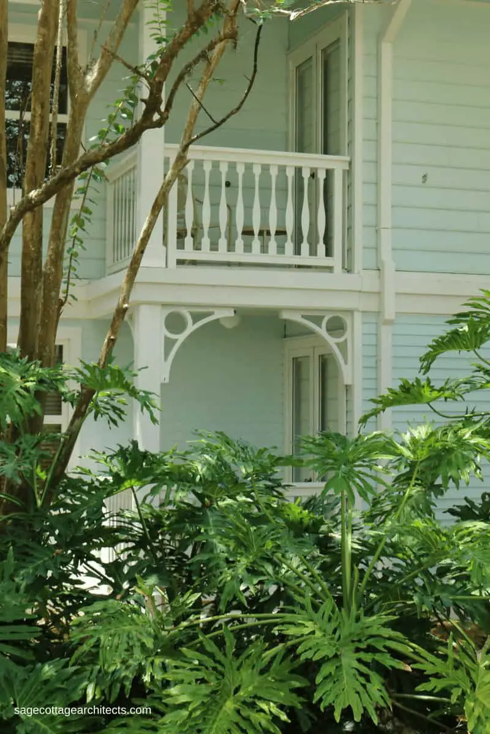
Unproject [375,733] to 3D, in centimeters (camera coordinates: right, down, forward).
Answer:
(48, 135, 372)

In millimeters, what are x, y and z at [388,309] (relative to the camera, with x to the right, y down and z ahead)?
(1286, -520, 9062)

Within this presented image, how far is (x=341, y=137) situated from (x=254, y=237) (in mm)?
1401

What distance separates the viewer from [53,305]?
4.53m

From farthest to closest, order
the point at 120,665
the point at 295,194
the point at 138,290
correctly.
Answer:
the point at 295,194
the point at 138,290
the point at 120,665

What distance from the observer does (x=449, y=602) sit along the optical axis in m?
3.70

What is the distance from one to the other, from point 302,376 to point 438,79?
11.0ft

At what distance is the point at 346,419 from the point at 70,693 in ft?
19.4

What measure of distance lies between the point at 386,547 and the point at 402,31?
6707 mm

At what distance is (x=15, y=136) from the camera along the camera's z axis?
384 inches

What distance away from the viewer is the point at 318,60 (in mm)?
10094

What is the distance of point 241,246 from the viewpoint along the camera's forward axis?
8766 mm

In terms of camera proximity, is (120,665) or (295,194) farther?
(295,194)

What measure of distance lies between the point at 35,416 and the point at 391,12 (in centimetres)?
620

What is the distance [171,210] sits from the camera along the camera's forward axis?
8.41 m

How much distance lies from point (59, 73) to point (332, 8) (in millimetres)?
5540

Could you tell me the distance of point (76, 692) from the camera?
334 centimetres

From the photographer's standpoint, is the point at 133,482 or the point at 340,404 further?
the point at 340,404

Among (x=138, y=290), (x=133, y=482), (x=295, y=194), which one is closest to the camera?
(x=133, y=482)

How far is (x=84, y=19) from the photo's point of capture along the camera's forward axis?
387 inches

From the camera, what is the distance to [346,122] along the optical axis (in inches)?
365

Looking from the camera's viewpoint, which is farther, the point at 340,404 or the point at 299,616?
the point at 340,404

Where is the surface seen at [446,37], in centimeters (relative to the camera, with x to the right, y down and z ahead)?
(193, -315, 964)
